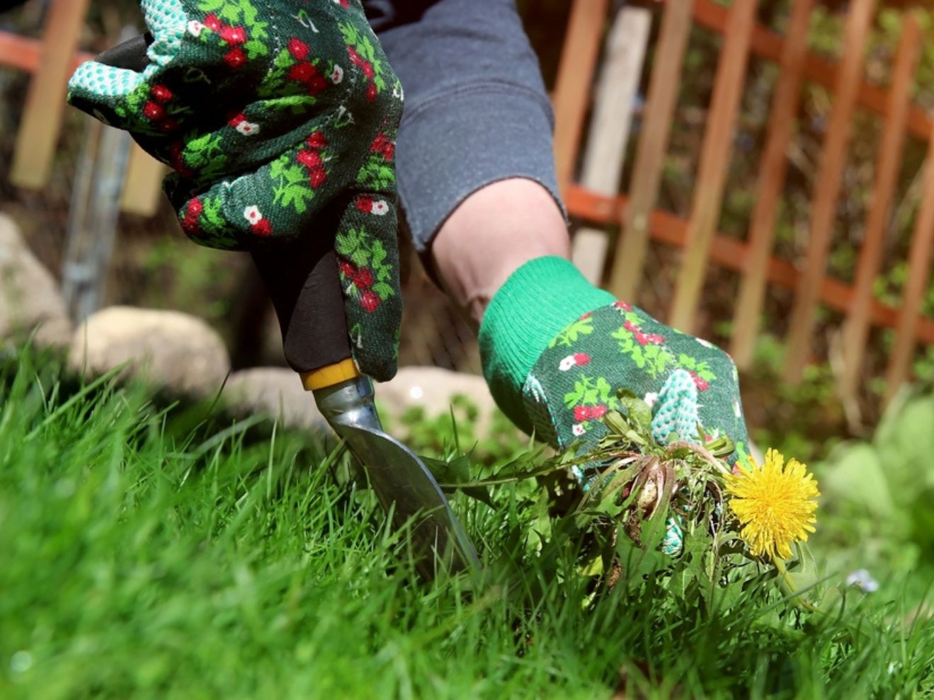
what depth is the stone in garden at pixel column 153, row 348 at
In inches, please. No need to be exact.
79 inches

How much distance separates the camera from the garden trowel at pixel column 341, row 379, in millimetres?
880 millimetres

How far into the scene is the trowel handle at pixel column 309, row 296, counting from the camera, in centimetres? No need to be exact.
87 centimetres

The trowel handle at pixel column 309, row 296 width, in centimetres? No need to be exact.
3 centimetres

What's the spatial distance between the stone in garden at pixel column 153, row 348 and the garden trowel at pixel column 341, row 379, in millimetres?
1179 millimetres

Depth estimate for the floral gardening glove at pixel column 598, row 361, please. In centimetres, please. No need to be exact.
97 centimetres

